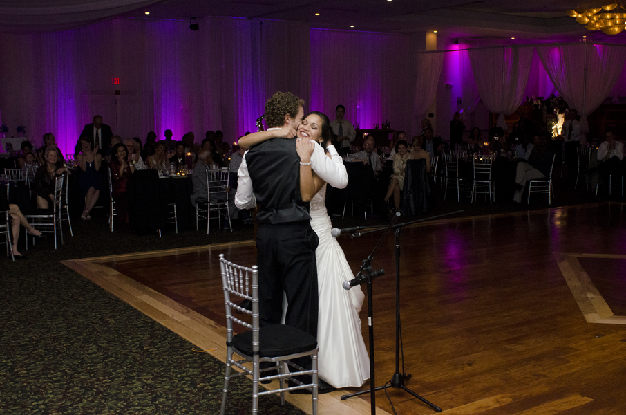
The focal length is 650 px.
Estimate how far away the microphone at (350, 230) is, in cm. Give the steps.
Edges: (331, 229), (366, 227)
Real size across the line of sight ≈ 13.5 cm
Size in pixels = sqrt((366 - 331)^2 + (229 - 227)^2) = 35 px
Distance = focal length * real size / size in pixels = 650 * 13.5 / 35 = 250.7 cm
